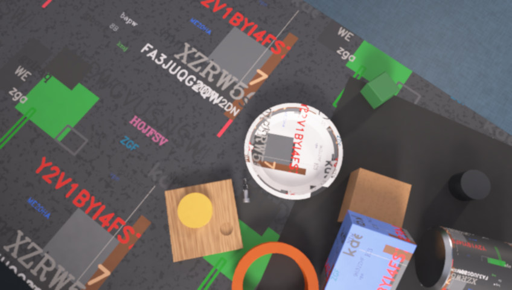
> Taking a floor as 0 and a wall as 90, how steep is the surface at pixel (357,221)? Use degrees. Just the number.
62
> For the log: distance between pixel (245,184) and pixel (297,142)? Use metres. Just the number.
0.09
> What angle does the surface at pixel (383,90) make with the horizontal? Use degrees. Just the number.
0
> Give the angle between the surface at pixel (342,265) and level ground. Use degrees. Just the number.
27
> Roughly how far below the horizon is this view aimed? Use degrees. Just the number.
76
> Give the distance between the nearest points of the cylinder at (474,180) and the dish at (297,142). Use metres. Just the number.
0.15
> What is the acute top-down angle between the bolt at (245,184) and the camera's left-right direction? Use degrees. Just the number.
85
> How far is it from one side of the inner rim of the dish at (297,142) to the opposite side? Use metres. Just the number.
0.12
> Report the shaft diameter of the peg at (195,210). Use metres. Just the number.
0.04
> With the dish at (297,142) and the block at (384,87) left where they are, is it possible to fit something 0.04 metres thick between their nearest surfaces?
yep
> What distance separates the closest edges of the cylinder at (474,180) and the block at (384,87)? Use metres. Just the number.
0.13
